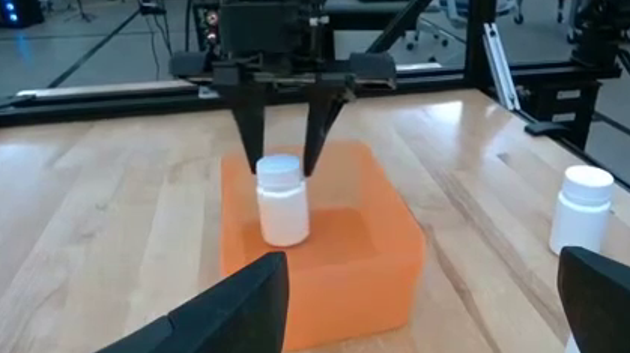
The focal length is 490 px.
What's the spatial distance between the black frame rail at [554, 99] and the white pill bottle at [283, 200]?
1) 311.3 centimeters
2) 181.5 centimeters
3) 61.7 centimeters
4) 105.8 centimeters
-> 3)
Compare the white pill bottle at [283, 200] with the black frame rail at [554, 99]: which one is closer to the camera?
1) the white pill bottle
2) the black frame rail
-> 1)
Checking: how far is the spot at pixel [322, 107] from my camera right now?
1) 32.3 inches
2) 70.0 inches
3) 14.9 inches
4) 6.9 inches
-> 3)
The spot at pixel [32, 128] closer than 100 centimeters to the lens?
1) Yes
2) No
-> 1)
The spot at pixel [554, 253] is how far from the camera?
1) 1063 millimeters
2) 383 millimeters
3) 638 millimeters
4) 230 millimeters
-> 2)
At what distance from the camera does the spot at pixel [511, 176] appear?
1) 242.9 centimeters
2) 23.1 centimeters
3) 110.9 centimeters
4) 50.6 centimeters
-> 4)
